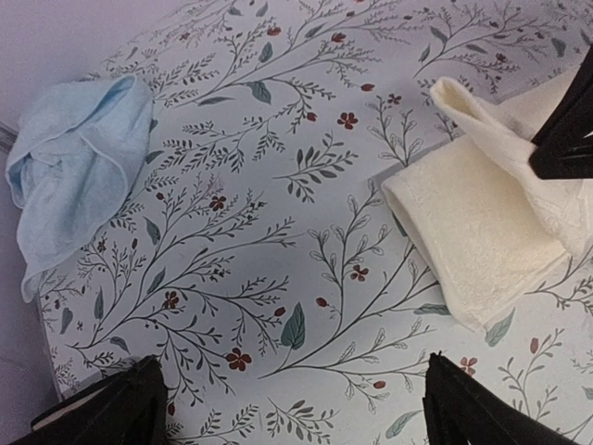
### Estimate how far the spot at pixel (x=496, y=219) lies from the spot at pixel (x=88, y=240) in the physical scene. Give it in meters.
0.371 meters

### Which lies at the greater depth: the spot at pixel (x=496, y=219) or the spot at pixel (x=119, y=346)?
the spot at pixel (x=119, y=346)

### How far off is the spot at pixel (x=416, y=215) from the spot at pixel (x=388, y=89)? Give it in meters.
0.123 meters

